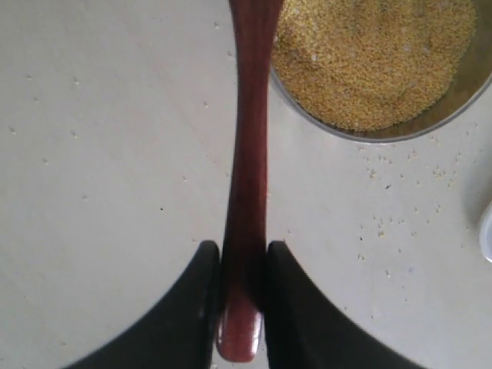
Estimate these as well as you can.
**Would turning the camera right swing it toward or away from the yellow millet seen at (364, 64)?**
Toward

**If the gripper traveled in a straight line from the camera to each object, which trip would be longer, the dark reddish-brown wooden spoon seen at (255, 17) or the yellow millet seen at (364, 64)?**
The yellow millet

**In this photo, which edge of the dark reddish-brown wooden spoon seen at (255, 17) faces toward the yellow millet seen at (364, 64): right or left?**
Right

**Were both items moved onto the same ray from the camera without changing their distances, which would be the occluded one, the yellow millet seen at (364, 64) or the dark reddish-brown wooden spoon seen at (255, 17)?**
The yellow millet

